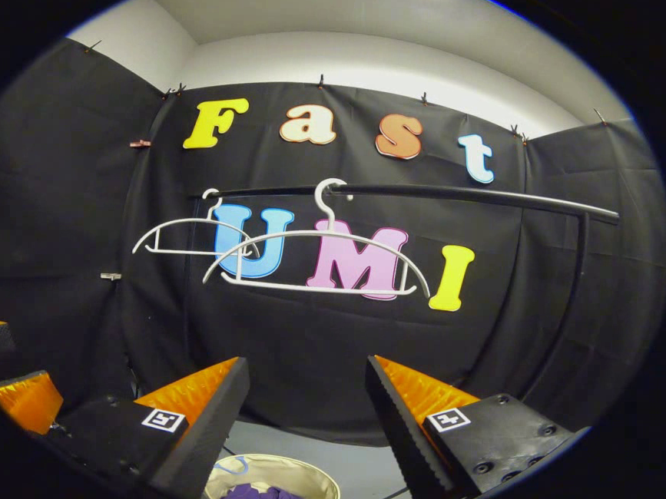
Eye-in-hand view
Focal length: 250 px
Of the black rail at 451,194 and the surface at 243,84, which lies nearer to the camera?
black rail at 451,194
Q: distance between the black rail at 451,194 and the surface at 304,357? Give it in m. Just the number.
0.836
I need the actual distance from the surface at 422,128 to the surface at 243,84, not the on-screen one. Give it in m. Just the number.
0.861
Between the surface at 394,356 and the surface at 356,209, what's the distance? Give it in m. Just the number.
0.667
Estimate how far from the lens the surface at 356,209 is. Give it in m. Just the number.
0.889
If I'm looking through this camera, how far away is the surface at 394,356? Give it in m. Just the number.
0.871
Tell me how far into the scene the surface at 108,185 sits, measured from the camera. Give it in m. Just the number.
0.726
